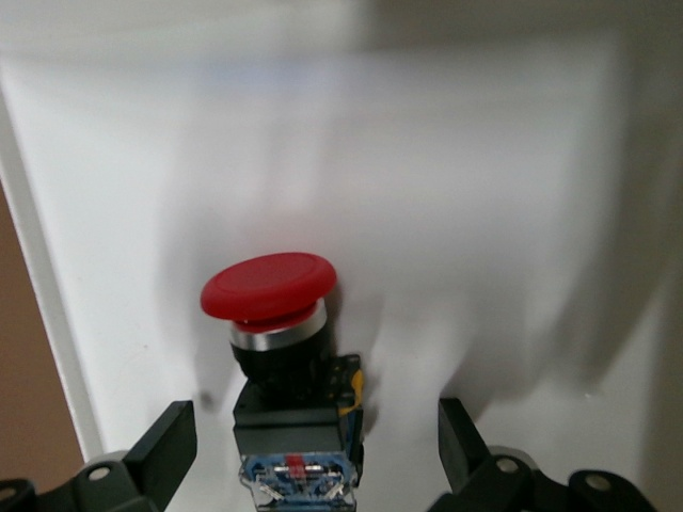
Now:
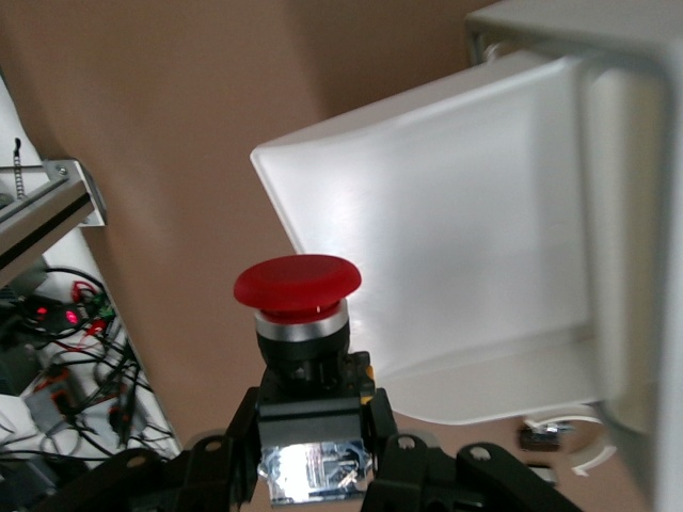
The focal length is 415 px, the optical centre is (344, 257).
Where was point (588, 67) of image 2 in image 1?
out of view
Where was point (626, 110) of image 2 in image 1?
out of view
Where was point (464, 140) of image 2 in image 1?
[431, 139]
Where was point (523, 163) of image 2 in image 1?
[549, 230]
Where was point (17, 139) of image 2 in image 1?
out of view
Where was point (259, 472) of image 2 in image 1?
on the gripper
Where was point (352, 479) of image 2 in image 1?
moved
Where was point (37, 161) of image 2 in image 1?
out of view
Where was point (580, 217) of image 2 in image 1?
[647, 387]
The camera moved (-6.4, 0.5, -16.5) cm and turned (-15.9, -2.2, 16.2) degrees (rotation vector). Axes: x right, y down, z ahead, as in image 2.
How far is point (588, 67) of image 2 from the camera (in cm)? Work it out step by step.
Match in image 1: out of view, so can't triangulate
Depth by eye ~ 17.7 cm
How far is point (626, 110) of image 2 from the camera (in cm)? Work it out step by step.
Match in image 1: out of view, so can't triangulate
Depth by eye ~ 16.6 cm
